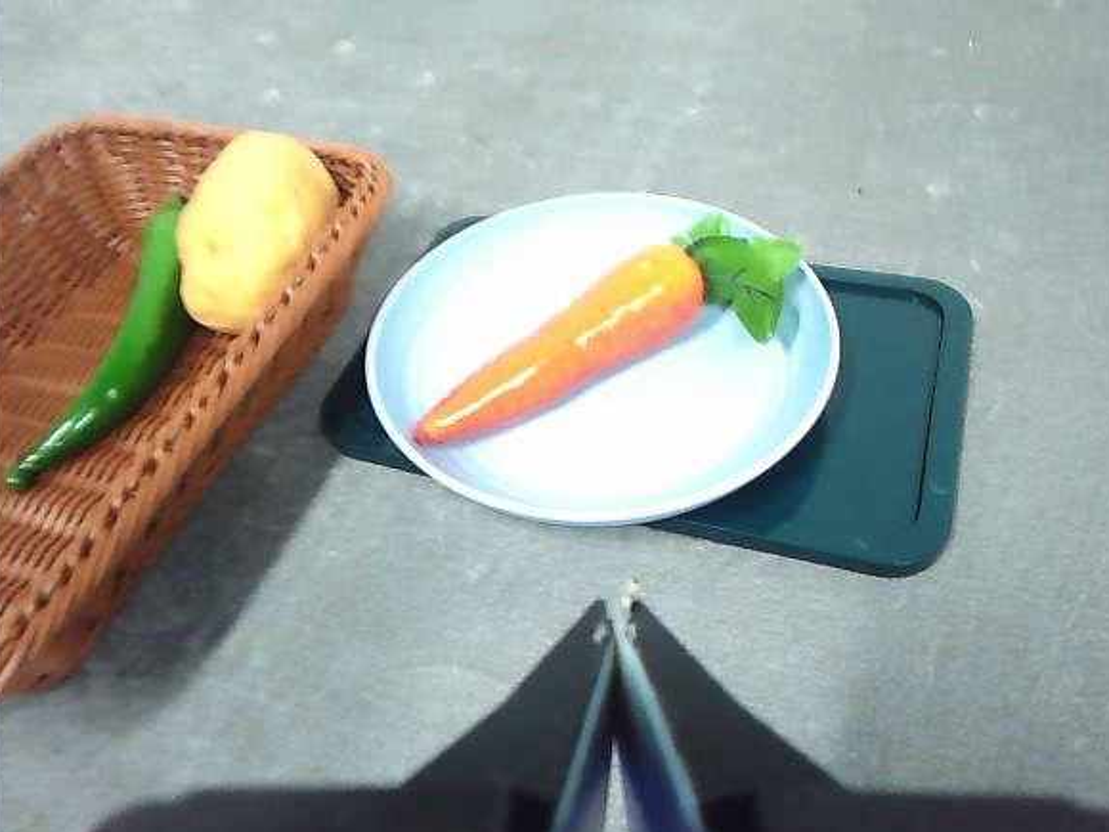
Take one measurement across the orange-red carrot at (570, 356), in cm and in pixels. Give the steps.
True span ≈ 12.2 cm
Opposite edges: (464, 437), (697, 262)
Span in pixels = sqrt((697 - 464)^2 + (437 - 262)^2) = 291 px
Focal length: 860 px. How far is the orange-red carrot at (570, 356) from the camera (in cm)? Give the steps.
Depth = focal length * true span / span in pixels = 860 * 12.2 / 291 = 36.1 cm
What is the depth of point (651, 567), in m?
0.33
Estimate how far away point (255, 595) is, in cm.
32.9
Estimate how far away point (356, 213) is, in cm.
36.9
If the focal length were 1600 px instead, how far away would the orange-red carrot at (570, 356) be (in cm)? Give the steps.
Depth = focal length * true span / span in pixels = 1600 * 12.2 / 291 = 67.1 cm
